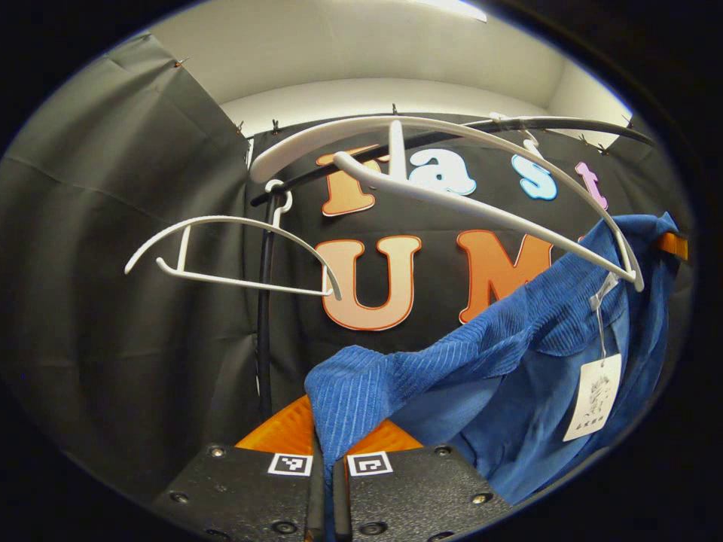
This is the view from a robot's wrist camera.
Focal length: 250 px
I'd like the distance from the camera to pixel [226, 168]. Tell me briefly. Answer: About 0.716 m.
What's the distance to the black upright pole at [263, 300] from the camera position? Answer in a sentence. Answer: The black upright pole at [263, 300] sits about 0.309 m away.
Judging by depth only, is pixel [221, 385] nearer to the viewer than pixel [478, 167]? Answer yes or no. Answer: Yes.
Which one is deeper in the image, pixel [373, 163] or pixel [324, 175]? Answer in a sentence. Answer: I think pixel [373, 163].
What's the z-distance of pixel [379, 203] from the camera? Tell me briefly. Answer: 0.738 m or so.
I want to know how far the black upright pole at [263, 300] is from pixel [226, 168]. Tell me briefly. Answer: Around 0.728 m.
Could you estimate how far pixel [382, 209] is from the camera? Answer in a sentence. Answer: Pixel [382, 209] sits about 0.734 m away.
